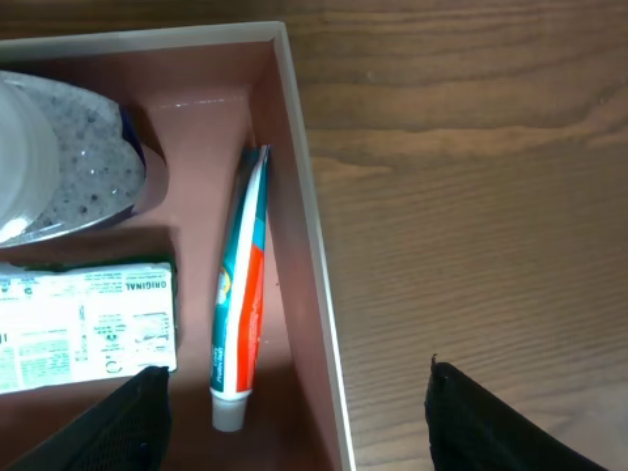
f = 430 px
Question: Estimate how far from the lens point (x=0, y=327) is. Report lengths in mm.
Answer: About 170 mm

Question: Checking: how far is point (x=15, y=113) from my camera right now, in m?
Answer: About 0.09 m

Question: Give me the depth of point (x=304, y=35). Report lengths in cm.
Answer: About 23 cm

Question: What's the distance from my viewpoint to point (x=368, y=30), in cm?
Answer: About 24 cm

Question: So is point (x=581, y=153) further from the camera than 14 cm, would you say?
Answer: Yes

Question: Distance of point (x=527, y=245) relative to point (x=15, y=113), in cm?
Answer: About 28 cm

